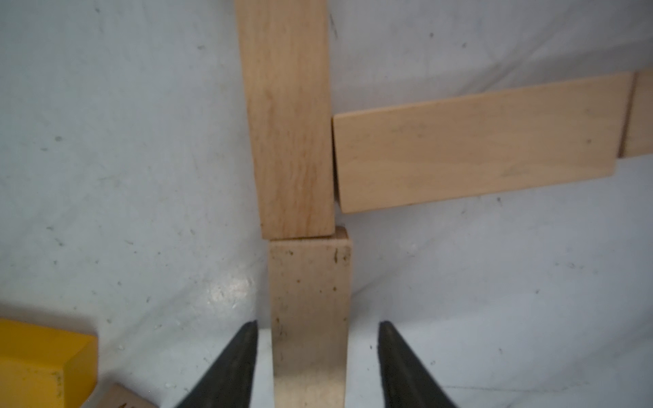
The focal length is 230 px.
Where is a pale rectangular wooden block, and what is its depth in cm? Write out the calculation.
Pixel: (310, 278)
Edges: (270, 317), (348, 317)
Size in the image = 348 - 270 = 78 px
Physical size ≈ 2.9 cm
Depth = focal length * physical size / size in the image = 230 * 2.9 / 78 = 8.6 cm
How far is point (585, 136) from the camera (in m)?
0.072
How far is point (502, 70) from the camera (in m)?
0.080
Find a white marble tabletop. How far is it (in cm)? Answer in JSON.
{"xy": [123, 176], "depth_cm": 8.3}
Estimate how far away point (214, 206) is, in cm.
8.7
